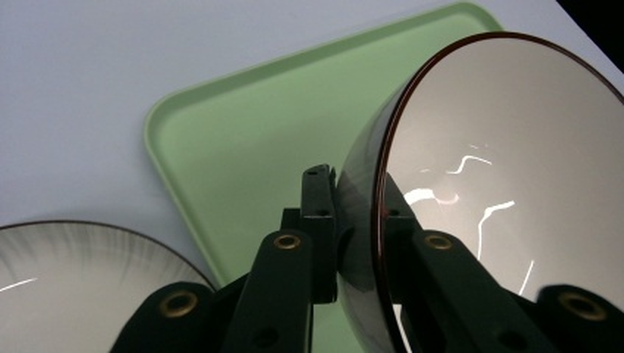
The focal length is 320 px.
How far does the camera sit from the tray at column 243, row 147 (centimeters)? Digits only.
22.7

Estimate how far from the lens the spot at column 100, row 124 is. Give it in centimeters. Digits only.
20.6

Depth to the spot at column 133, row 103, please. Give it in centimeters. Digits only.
21.6

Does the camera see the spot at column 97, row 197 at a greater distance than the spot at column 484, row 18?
no

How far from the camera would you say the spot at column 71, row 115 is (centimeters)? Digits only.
20.2

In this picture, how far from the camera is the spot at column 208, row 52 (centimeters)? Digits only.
24.8

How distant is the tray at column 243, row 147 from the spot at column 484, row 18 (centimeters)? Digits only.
31.8

